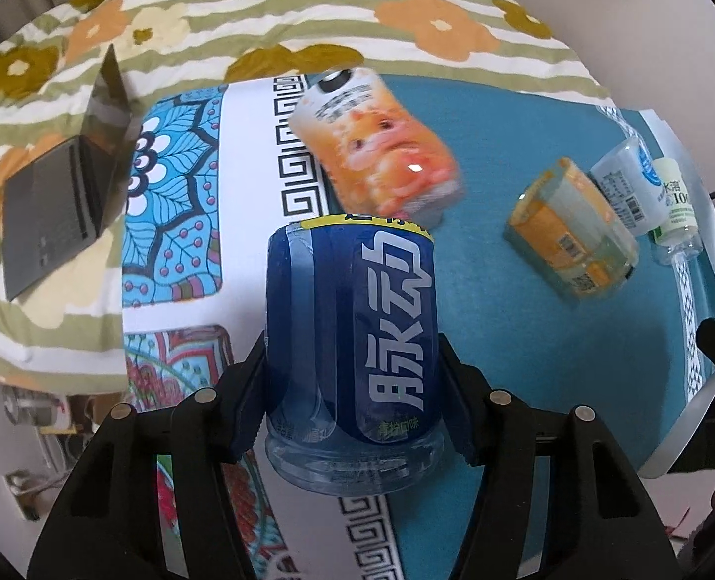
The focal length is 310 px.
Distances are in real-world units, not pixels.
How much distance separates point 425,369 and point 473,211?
132 millimetres

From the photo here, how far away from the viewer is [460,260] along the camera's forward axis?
0.174 m

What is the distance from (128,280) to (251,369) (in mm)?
115

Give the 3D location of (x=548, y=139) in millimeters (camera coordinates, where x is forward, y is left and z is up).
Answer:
(211, -174, 131)

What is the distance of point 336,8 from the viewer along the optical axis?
434 millimetres

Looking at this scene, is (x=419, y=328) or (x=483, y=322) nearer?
(x=419, y=328)

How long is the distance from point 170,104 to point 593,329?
0.365m

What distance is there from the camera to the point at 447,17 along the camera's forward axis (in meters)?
0.479

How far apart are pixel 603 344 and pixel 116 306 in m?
0.536

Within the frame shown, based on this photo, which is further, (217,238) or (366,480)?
(217,238)

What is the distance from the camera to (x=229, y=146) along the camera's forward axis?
0.165 meters

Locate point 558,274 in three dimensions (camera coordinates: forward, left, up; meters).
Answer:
(0.168, -0.130, 0.007)

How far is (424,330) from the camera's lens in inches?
3.52

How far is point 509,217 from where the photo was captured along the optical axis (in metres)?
0.186

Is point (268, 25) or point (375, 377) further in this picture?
point (268, 25)

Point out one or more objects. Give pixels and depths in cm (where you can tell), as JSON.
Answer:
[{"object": "white cup", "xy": [627, 180]}, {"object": "laptop", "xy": [55, 204]}, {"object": "floral bed", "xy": [406, 26], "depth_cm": 45.3}, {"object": "teal cloth", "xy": [530, 348], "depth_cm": 17.2}, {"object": "peach cup", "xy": [377, 145], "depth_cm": 11.7}, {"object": "orange cup", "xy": [575, 232], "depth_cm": 13.5}]

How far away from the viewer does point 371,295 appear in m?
0.084

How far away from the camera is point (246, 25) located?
40.9 cm
